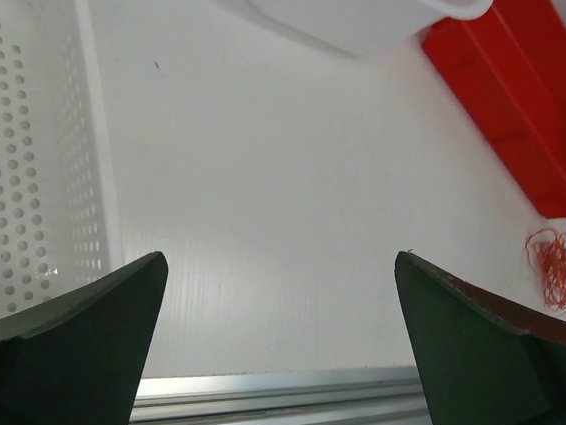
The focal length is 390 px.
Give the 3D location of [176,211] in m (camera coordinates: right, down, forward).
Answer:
(-0.097, 0.000, 0.343)

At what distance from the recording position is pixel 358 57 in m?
0.505

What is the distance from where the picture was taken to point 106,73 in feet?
1.081

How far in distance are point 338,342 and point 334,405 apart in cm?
6.5

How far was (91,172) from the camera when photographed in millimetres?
247

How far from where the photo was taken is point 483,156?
63.4 cm

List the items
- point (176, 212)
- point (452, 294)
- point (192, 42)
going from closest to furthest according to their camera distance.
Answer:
1. point (452, 294)
2. point (176, 212)
3. point (192, 42)

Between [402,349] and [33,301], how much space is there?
38.9 centimetres

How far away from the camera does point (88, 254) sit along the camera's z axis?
0.861 feet

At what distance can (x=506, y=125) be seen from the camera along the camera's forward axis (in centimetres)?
59.4

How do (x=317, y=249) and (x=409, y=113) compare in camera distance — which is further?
(x=409, y=113)

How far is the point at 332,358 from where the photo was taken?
0.409m

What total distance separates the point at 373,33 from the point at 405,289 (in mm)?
371

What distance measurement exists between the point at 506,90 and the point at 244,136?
0.403m

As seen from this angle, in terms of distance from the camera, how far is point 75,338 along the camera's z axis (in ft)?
0.274

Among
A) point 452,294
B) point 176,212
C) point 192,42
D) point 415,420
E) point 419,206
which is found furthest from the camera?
point 419,206

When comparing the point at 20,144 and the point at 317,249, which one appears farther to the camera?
the point at 317,249

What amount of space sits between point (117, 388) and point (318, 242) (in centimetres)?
32.8

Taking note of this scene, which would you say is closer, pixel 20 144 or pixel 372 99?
pixel 20 144

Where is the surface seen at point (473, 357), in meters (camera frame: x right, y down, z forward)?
(0.043, 0.033, 0.087)

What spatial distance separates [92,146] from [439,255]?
1.461 feet

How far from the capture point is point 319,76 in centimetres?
46.4

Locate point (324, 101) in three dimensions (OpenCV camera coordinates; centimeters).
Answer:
(4.7, -13.1, 46.2)
